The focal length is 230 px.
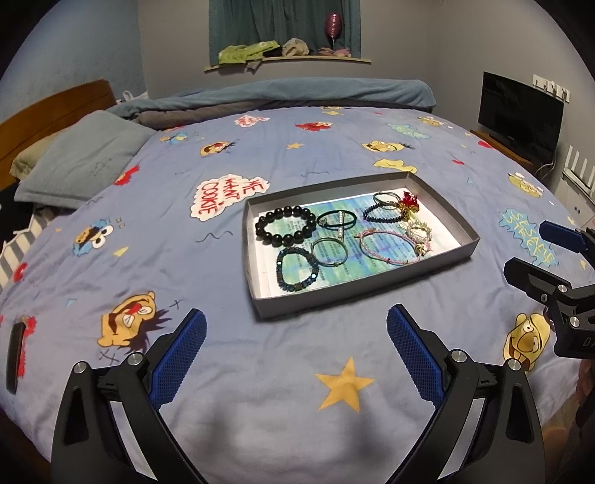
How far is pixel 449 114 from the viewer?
1.501 metres

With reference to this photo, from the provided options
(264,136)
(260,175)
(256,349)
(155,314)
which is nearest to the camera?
(256,349)

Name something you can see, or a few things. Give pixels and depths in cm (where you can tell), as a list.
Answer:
- thin green bangle (327, 252)
- curtained window ledge (297, 58)
- pink cord bracelet (387, 248)
- navy bead bracelet (383, 216)
- dark cord bracelet (337, 220)
- red-and-gold charm (409, 203): 34.3 cm

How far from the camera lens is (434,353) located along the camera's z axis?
0.221ft

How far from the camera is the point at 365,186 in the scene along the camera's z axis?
1.211 feet

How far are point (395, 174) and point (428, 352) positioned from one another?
1.181 ft

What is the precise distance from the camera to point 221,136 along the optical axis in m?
0.708

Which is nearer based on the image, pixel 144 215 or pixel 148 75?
pixel 144 215

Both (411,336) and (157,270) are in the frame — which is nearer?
(411,336)

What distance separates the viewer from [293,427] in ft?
0.476

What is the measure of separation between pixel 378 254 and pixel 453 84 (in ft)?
7.200

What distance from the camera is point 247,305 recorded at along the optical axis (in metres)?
0.244

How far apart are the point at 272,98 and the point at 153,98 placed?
1673 millimetres

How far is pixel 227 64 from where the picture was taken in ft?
5.132

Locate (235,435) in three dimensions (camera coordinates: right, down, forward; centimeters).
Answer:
(-5.2, 15.8, 13.7)

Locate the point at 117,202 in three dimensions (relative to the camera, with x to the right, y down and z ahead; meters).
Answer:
(-0.438, -0.106, 0.423)

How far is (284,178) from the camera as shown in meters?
0.441

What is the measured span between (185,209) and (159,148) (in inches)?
20.30
